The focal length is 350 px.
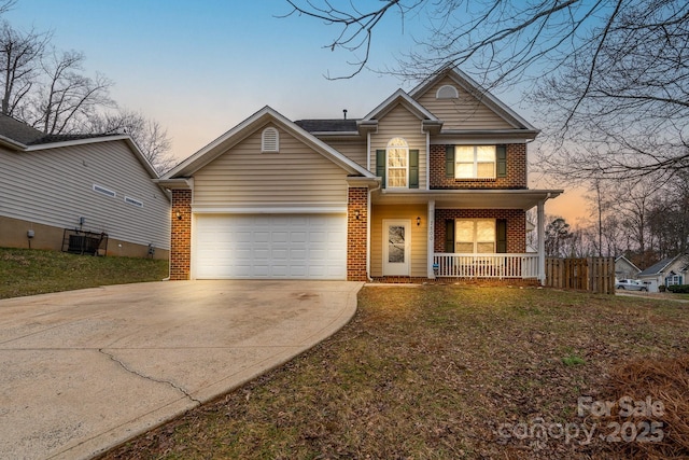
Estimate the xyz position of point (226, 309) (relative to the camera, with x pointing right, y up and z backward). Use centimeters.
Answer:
(-205, -138, -615)

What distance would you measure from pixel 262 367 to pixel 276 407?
72 centimetres

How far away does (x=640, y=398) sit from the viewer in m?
2.81

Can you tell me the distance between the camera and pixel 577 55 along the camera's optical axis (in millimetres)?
3791

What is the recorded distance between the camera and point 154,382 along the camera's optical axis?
316cm

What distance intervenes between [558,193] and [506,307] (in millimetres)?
6205

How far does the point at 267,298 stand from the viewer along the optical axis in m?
7.19

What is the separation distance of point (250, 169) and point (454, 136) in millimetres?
7722

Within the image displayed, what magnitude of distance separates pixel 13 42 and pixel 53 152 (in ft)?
56.2

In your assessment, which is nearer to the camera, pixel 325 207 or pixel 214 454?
pixel 214 454

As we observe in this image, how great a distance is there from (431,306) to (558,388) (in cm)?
318

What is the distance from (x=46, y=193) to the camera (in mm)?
14336

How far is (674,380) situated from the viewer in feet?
9.93

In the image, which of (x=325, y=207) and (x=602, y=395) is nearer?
(x=602, y=395)

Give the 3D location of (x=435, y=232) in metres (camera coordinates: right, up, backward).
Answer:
(3.44, -0.08, -13.38)

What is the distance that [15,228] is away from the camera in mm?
13109

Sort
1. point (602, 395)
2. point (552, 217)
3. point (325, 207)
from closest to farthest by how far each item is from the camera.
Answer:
point (602, 395)
point (325, 207)
point (552, 217)

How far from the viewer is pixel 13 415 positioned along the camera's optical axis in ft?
8.62

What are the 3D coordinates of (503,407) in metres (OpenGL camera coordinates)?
(1.31, -1.46, -2.91)

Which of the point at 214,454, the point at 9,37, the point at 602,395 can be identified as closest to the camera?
the point at 214,454

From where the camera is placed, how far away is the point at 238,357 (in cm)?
379

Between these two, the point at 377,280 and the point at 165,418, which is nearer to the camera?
the point at 165,418

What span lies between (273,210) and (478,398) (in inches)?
351
